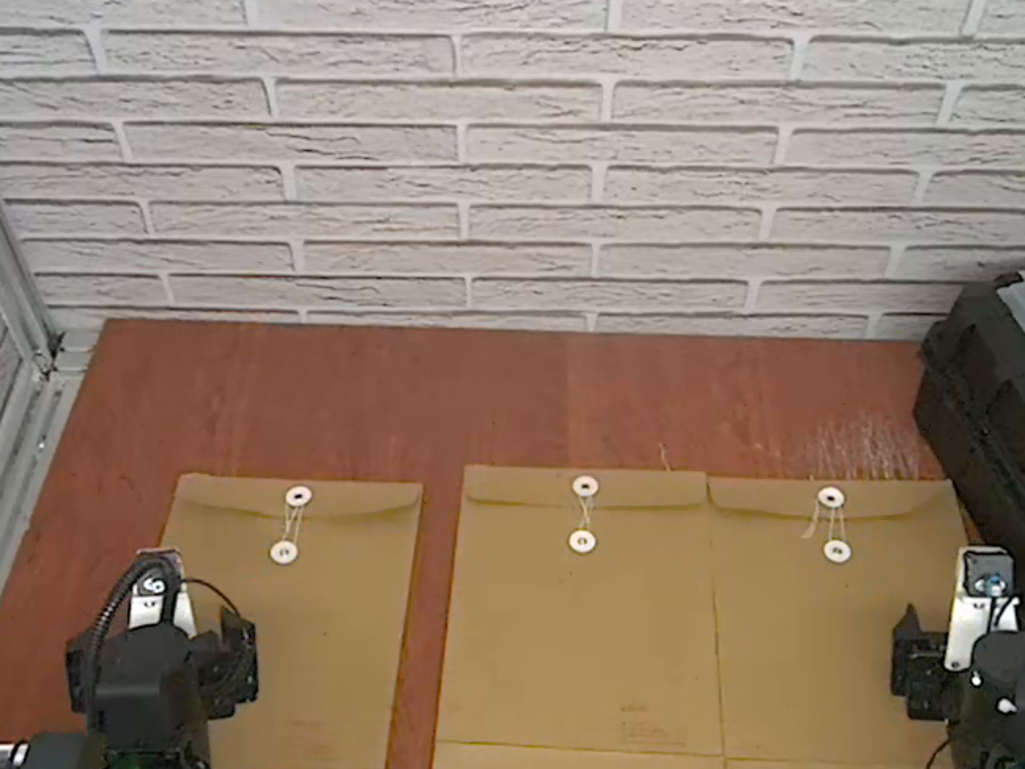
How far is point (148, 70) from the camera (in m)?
1.030
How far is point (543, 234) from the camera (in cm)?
116.4
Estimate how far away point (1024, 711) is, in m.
0.715
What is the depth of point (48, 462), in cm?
114.1
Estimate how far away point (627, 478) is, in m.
1.121
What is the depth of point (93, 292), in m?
1.230
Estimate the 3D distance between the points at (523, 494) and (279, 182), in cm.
38.9
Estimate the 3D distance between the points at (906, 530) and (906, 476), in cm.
7.4
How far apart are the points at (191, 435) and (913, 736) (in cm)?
73.5
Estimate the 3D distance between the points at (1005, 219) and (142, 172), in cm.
86.1
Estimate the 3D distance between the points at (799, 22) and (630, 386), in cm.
39.5
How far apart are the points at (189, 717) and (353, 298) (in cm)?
58.7
